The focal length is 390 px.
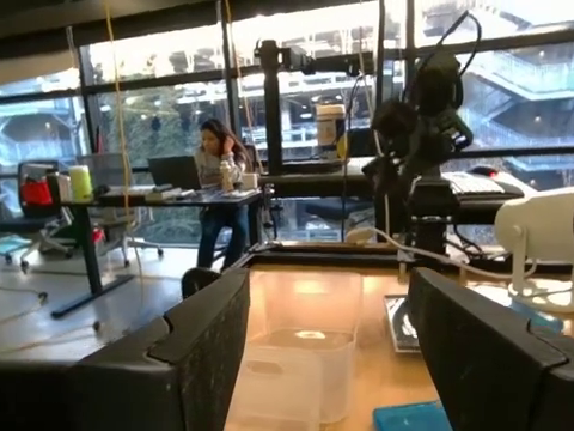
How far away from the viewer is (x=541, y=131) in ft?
9.757

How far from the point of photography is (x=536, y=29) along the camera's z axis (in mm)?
2837

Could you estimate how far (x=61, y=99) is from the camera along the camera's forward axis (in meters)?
3.829

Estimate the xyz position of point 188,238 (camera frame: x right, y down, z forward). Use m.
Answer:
(-0.947, 0.225, 3.714)

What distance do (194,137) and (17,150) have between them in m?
2.108

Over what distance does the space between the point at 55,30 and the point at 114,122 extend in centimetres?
100.4

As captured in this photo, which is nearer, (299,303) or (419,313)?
(419,313)

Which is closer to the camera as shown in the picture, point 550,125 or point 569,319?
point 569,319

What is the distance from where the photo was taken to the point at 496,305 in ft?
0.257

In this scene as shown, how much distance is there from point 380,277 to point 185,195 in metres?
1.835

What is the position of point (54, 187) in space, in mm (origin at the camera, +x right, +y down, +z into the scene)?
(-1541, -186, 2548)

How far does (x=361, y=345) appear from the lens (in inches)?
19.73

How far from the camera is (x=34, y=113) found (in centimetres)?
395.4

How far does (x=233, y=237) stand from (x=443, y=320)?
8.940 ft

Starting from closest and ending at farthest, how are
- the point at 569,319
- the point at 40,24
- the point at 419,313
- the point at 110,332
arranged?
1. the point at 419,313
2. the point at 569,319
3. the point at 110,332
4. the point at 40,24

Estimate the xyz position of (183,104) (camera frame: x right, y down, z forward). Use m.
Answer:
(-0.936, -0.999, 3.506)

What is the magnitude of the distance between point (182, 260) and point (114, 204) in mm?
1327

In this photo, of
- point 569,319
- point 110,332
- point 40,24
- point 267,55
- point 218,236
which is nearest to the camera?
point 569,319

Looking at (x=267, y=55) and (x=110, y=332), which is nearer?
(x=267, y=55)

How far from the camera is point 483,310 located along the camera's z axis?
7.5 centimetres

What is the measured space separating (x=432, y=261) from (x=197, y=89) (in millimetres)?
3151

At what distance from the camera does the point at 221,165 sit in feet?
8.338

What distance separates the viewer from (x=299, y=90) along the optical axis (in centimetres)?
260.6
